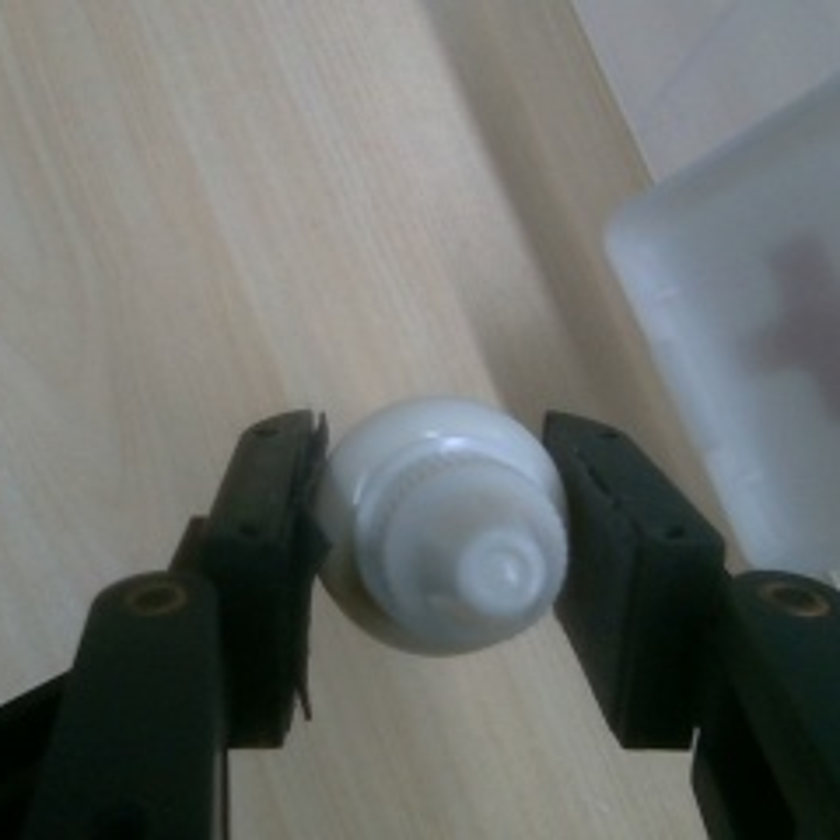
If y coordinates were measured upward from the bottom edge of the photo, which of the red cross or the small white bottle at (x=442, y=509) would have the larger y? the red cross
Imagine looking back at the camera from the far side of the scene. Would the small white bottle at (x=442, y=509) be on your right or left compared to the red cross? right
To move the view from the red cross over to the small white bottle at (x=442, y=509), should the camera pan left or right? left
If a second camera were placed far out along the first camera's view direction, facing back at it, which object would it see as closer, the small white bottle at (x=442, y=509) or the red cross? the red cross
